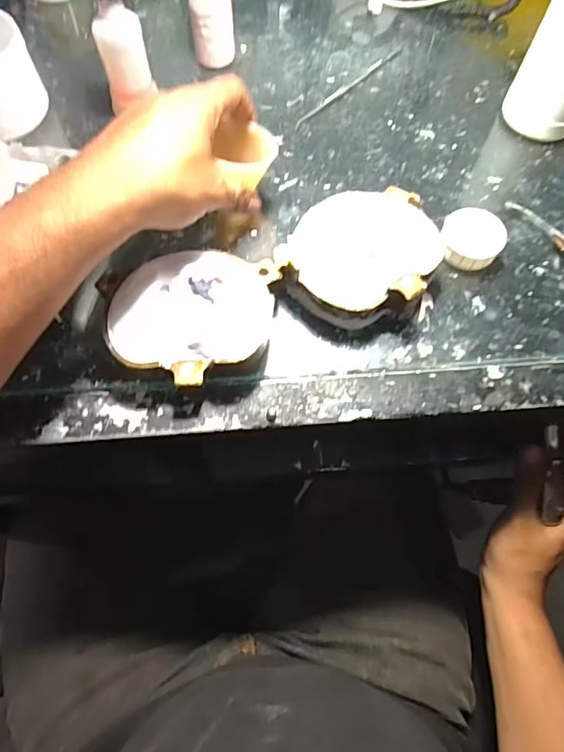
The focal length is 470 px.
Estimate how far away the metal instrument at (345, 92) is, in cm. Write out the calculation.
Opposite edges: (295, 124), (401, 50)
Real size: about 12.2 cm
Apparent size = sqrt((401 - 295)^2 + (124 - 50)^2) = 129 px
Distance from the camera = focal length * real size / apparent size = 470 * 12.2 / 129 = 44.4 cm
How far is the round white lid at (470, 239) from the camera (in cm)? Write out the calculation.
Opposite edges: (441, 237), (507, 237)
Real size: about 5.1 cm
Apparent size = 507 - 441 = 66 px
Distance from the camera = focal length * real size / apparent size = 470 * 5.1 / 66 = 36.3 cm
